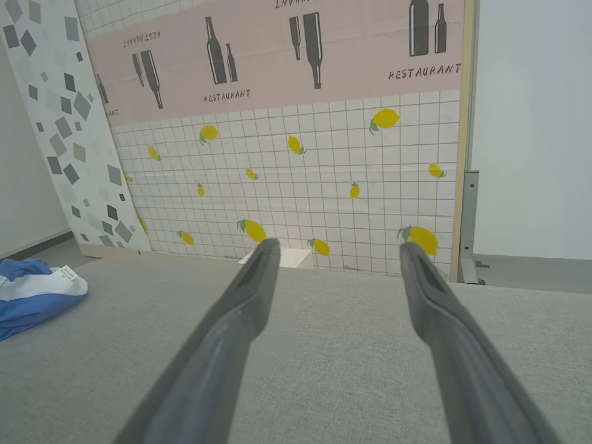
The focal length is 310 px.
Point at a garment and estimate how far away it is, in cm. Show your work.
Pixel: (17, 300)
Edges: (0, 264), (33, 326)
Size in pixels = sqrt((33 - 0)^2 + (326 - 264)^2) = 70 px
True size: about 9.4 cm
Distance = focal length * true size / size in pixels = 310 * 9.4 / 70 = 41.6 cm
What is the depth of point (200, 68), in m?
0.952
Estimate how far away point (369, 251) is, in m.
0.984
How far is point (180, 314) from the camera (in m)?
0.397
